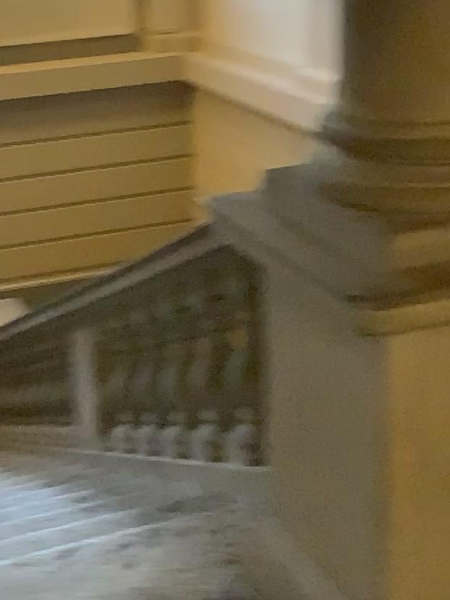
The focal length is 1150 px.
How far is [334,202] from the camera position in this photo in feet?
6.63

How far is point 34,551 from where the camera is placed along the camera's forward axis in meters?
2.91

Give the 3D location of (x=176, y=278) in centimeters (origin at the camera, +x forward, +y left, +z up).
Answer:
(332, 14, 6)

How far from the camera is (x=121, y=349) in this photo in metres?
4.00

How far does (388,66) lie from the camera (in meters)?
1.95

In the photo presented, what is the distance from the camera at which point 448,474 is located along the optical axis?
86.1 inches

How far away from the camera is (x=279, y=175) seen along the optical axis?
2145 millimetres

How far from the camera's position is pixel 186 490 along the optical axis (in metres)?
3.44

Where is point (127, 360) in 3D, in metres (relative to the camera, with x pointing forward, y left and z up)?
(3.97, 0.34, -0.21)

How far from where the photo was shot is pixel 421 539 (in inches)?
86.8

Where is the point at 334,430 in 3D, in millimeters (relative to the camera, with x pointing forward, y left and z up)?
(2104, -194, -234)

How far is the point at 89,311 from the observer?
398 cm
